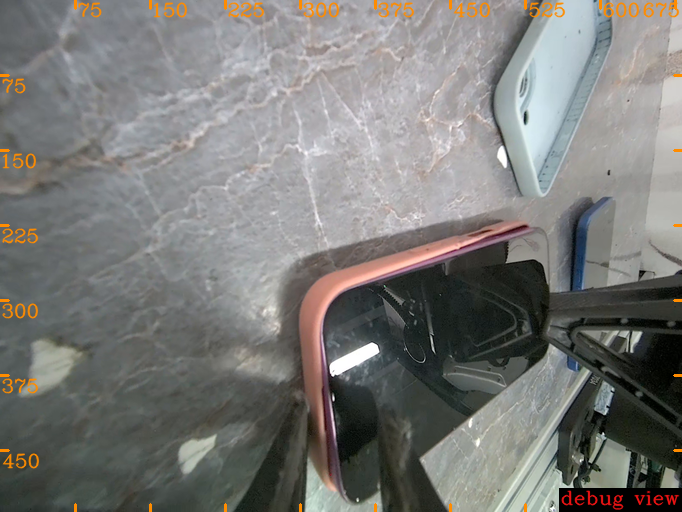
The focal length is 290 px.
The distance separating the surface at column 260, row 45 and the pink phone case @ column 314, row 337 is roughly 7.7 cm.
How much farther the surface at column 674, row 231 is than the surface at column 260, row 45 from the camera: 38.3 cm.
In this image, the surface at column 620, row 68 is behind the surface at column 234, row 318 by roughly 17.5 cm.
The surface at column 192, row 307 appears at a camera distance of 7.4 cm.
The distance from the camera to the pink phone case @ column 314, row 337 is 8.5 cm.
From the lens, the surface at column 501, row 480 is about 21.4 cm away.
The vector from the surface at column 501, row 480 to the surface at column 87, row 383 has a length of 26.5 cm.
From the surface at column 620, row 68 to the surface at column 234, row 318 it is 37.6 cm.
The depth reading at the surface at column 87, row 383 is 6.4 cm.
